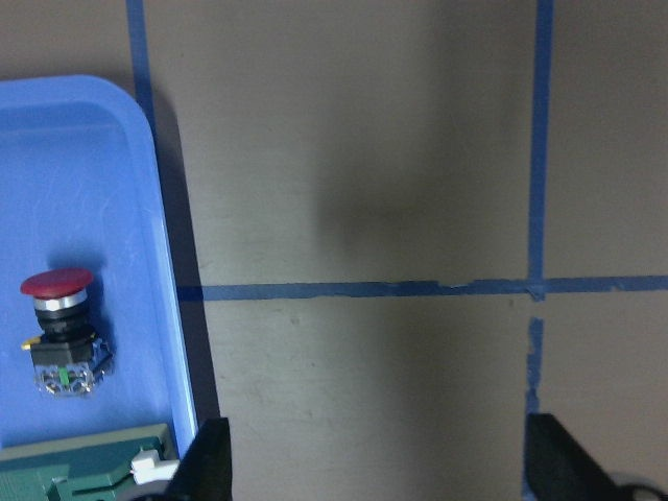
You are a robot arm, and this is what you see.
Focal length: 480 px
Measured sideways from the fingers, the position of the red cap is 17.7 cm to the left.
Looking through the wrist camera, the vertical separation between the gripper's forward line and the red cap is 2.5 cm up.
